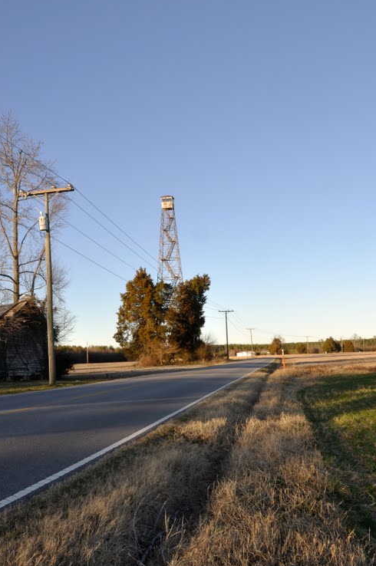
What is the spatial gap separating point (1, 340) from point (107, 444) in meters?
22.0

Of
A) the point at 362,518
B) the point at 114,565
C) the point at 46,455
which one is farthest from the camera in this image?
the point at 46,455

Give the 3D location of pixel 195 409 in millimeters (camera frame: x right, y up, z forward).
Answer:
(163, -2951, 12358)

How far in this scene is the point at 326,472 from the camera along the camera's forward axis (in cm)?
603

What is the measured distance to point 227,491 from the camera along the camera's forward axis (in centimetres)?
506

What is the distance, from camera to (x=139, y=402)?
1433cm

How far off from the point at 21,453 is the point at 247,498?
12.2 ft

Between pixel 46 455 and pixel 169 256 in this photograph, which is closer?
pixel 46 455

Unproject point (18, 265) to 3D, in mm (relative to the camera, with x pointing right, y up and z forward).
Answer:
(-10769, 1065, 33453)

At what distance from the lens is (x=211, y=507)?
191 inches

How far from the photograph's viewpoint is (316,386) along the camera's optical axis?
74.0 ft

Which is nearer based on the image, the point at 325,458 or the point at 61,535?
the point at 61,535

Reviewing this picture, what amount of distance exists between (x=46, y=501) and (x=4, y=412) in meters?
7.45

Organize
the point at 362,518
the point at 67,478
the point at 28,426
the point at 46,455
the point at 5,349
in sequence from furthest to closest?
the point at 5,349, the point at 28,426, the point at 46,455, the point at 67,478, the point at 362,518

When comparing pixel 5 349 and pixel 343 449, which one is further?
pixel 5 349

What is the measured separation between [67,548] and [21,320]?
27.5 metres

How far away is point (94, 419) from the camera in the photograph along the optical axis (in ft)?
35.5

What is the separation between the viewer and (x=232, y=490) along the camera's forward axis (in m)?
5.05

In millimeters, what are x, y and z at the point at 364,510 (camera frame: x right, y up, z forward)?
(1676, -2164, 5133)

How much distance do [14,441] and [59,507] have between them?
3845mm

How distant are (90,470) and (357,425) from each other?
6.53 meters

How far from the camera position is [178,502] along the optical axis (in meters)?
5.16

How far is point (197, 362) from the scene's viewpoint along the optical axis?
55670mm
